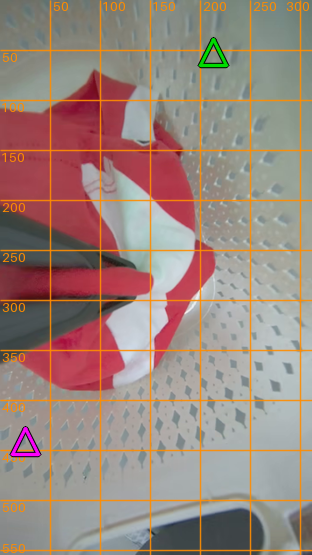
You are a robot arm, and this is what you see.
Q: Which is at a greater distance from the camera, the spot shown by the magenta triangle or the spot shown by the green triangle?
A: spot shown by the magenta triangle
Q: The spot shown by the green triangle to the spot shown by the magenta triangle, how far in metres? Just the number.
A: 0.237
